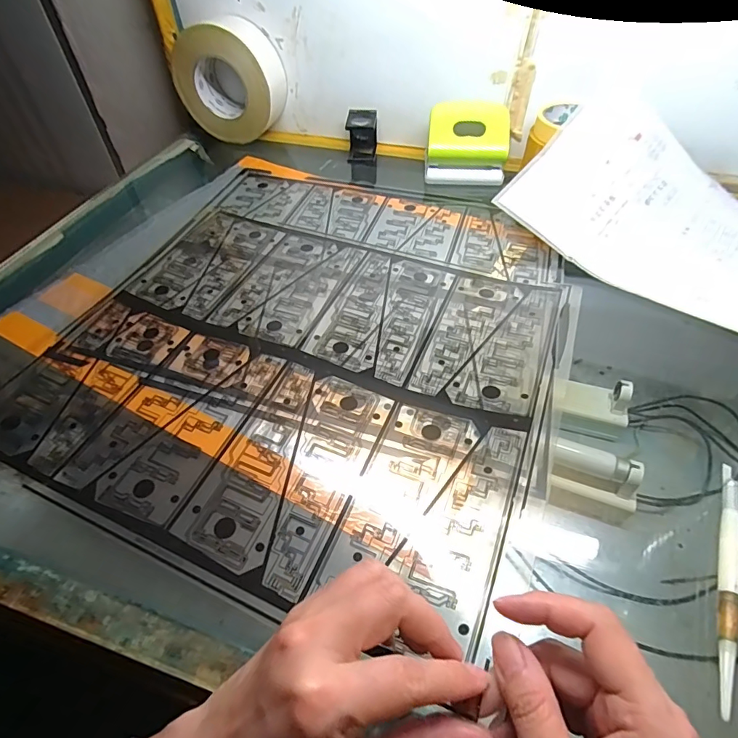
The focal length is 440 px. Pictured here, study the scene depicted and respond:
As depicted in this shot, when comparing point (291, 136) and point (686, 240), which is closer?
point (686, 240)

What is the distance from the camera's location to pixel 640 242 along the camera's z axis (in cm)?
45.7

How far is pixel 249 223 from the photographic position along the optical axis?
50.4cm

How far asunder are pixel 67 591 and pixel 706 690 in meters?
0.480

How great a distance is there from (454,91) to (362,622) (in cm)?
61.0

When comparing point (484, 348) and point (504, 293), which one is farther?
point (504, 293)

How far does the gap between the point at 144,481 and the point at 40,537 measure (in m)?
0.258

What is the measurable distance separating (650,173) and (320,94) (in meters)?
0.439

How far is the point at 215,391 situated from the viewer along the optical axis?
34.5 cm

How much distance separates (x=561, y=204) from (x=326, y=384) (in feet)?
1.033

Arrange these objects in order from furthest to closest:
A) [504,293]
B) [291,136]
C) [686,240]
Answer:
[291,136] > [686,240] > [504,293]

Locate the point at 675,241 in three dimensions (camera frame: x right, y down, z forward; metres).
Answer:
(0.325, -0.135, 0.467)

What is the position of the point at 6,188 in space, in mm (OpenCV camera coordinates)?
(-825, -411, 981)

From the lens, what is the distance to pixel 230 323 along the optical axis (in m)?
0.395

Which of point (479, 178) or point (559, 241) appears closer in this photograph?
point (559, 241)

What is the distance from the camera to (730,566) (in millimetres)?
253

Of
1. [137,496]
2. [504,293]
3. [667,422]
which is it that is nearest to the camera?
[137,496]

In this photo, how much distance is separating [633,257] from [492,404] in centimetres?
25.2

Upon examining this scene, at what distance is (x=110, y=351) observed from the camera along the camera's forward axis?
1.235 feet

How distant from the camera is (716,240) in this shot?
1.549ft

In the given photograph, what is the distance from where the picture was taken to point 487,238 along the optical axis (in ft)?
1.562

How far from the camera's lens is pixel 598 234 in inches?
17.79

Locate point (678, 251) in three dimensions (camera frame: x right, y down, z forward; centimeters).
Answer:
(32.3, -12.2, 45.9)
